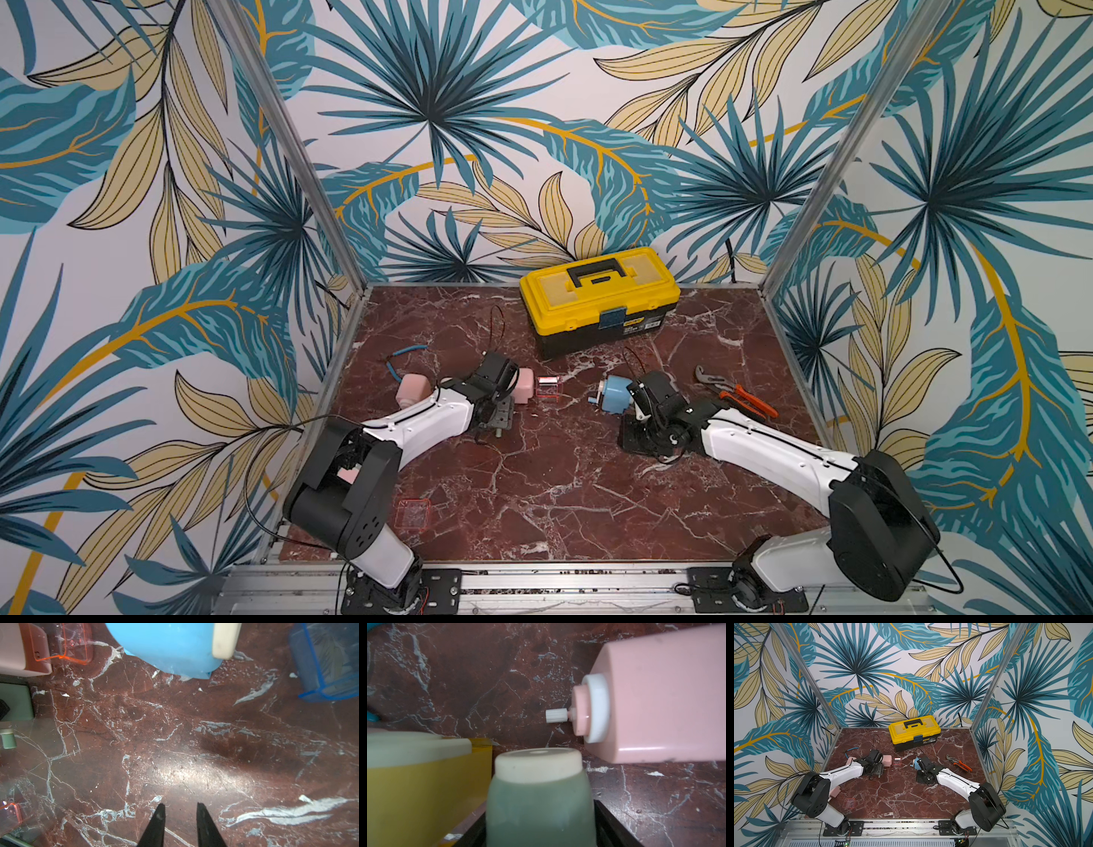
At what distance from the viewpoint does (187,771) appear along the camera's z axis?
0.151 m

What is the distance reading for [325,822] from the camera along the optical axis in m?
0.117

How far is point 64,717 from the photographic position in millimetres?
198

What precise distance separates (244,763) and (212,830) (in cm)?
7.9

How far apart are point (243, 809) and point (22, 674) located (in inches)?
12.70

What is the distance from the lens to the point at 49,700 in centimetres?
20.2

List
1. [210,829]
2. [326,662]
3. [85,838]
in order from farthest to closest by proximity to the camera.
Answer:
[85,838] → [326,662] → [210,829]

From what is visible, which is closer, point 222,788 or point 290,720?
point 290,720

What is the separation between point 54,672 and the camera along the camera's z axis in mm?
190

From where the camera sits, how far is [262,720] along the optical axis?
119 millimetres

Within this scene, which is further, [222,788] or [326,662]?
[222,788]

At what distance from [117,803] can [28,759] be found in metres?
0.202

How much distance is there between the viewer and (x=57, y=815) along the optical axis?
0.249 meters

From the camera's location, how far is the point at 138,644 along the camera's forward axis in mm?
69

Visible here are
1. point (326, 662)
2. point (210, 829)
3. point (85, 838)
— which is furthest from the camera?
point (85, 838)

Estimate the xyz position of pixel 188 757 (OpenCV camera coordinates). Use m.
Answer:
(0.010, 0.023, 0.147)

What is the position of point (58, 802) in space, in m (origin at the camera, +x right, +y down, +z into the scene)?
(-0.217, 0.112, 0.240)

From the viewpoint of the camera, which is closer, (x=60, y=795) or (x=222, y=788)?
(x=222, y=788)

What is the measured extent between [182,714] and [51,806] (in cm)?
30.1

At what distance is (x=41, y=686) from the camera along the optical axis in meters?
0.203

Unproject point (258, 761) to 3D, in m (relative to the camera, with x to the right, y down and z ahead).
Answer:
(0.074, 0.023, 0.126)

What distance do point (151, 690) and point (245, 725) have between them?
10.3 centimetres

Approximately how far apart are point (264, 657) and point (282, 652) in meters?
0.012
